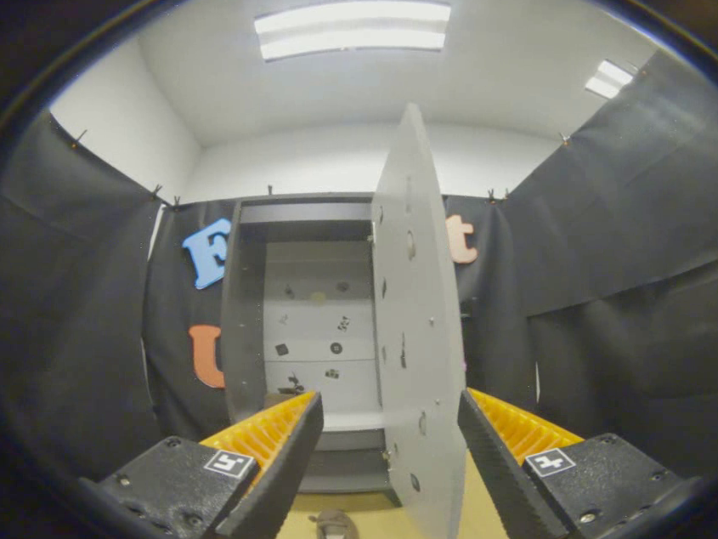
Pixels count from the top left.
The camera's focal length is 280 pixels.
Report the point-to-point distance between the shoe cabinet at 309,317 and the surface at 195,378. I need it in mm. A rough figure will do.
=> 664 mm
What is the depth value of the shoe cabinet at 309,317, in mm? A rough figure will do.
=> 882 mm
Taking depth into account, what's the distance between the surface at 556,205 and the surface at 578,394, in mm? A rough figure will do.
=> 896 mm
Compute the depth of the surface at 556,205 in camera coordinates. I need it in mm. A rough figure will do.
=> 914 mm
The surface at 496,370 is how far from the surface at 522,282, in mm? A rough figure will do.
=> 492 mm
